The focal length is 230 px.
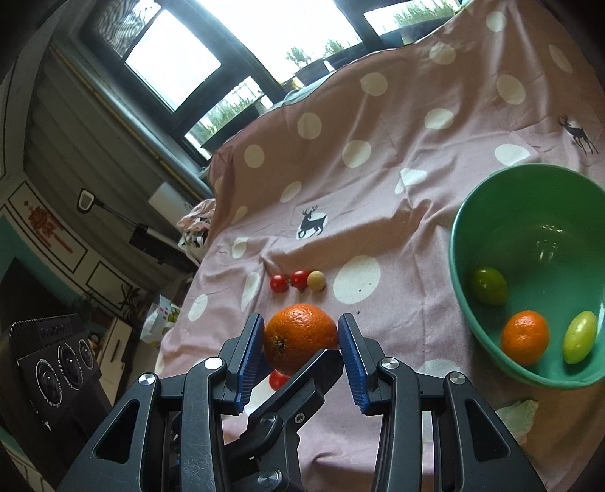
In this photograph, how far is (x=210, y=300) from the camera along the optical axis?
0.48 m

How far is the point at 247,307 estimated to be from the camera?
1.116 ft

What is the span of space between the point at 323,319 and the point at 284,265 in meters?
0.26

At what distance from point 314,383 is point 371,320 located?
171 millimetres

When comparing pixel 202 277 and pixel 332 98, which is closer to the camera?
pixel 332 98

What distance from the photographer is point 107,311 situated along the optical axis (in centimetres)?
161.9

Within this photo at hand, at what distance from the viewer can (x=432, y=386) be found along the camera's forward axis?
0.213 ft

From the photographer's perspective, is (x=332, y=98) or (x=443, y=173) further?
(x=332, y=98)

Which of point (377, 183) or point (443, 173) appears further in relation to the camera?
point (377, 183)

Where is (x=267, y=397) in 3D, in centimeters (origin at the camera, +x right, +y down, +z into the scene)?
(-4.3, 17.0, 25.1)

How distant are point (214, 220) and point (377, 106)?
1.895 feet

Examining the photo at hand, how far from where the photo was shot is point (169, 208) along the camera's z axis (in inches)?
42.27

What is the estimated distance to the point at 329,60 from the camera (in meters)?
0.88

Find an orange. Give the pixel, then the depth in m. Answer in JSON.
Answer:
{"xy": [299, 335], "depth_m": 0.107}

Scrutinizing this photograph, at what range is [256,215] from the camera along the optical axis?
605 millimetres

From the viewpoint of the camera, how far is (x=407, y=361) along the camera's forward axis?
7.20 inches

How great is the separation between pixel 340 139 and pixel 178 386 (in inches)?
21.16

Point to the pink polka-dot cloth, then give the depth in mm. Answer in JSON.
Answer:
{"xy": [397, 212], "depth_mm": 272}

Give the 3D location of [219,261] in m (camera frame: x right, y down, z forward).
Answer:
(-0.205, 0.004, 0.561)
